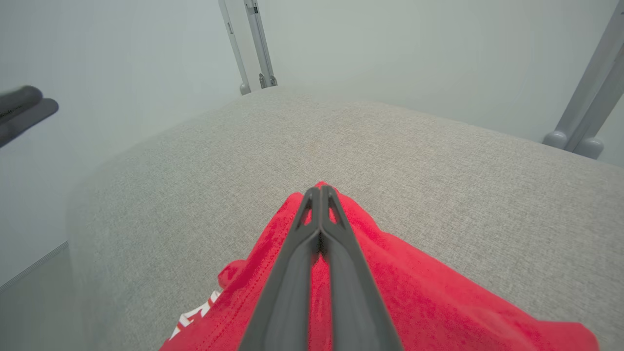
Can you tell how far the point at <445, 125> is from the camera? approximately 33 centimetres
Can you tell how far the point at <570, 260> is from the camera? approximately 16 centimetres
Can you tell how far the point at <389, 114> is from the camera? approximately 37 centimetres
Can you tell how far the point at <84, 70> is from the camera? approximately 52 centimetres
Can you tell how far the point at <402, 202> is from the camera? approximately 22 centimetres
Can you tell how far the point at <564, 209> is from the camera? approximately 20 centimetres
